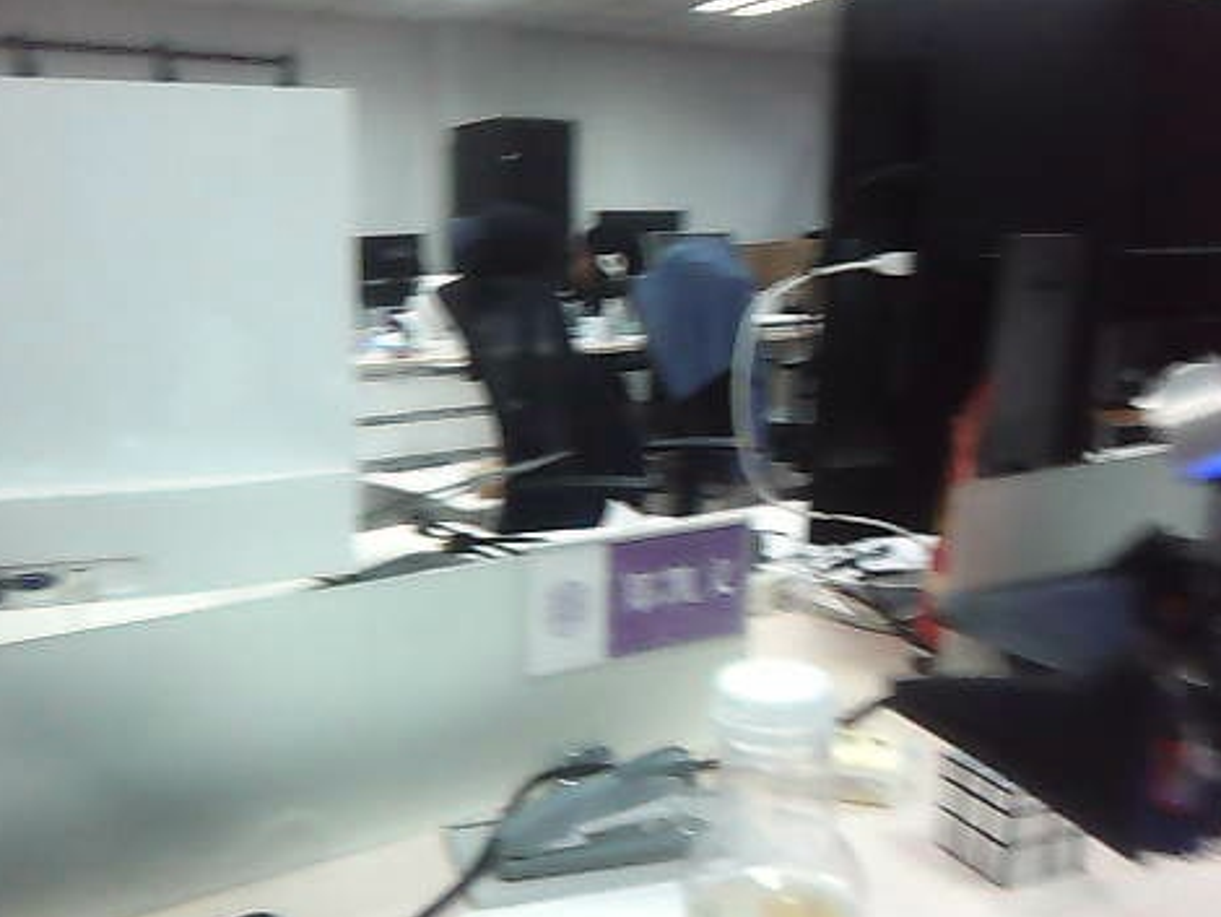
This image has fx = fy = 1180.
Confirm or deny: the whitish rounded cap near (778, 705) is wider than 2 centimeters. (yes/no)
yes
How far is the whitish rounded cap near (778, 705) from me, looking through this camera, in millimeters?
Looks like 401 millimeters.
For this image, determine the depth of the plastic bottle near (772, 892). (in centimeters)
It's 39.7 centimeters away.
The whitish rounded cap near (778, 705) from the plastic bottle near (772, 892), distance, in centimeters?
Somewhere around 6.2 centimeters.
